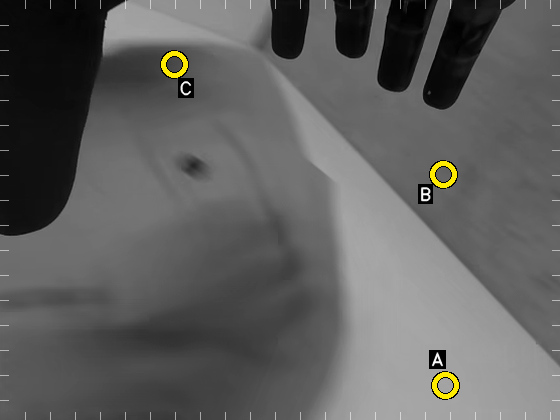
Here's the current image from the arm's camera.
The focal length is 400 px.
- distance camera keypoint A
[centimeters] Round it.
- ~44 centimeters
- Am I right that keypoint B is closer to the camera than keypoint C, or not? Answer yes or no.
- No
